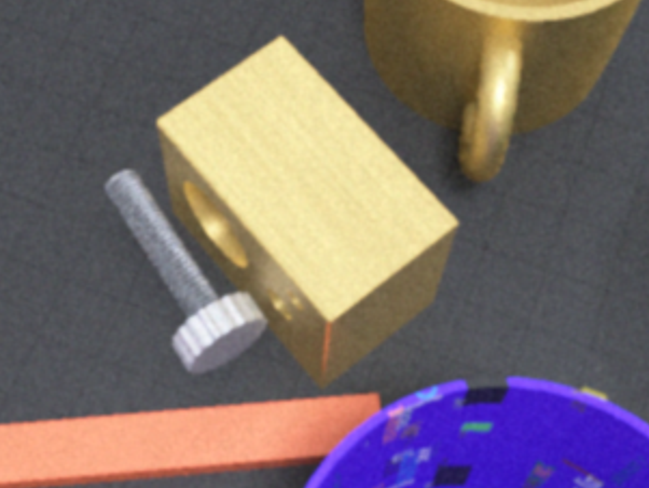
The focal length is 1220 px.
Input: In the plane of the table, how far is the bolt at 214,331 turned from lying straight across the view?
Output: 56°
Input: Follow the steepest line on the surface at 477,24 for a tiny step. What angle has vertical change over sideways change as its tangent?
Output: 90°
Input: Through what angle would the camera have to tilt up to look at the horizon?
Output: 67°
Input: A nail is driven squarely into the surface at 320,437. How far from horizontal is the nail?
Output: 90°
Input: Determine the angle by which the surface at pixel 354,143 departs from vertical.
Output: 90°
